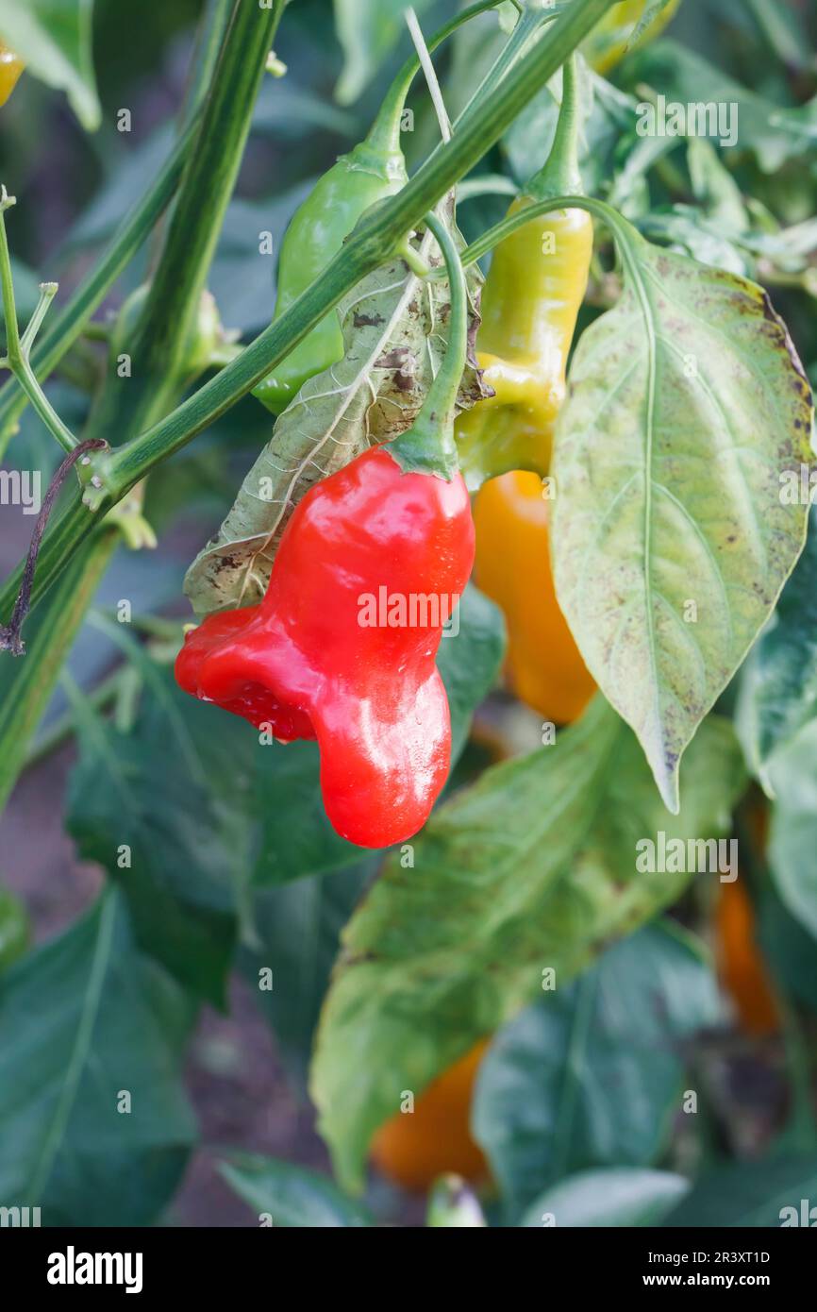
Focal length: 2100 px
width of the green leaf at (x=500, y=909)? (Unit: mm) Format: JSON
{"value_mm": 42}
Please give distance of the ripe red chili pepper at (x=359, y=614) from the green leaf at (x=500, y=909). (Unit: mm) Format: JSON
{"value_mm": 147}
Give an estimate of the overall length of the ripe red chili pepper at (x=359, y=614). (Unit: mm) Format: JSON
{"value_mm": 84}
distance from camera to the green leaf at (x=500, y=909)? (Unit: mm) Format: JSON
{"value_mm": 422}
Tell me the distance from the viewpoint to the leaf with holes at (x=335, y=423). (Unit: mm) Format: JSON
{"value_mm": 291}
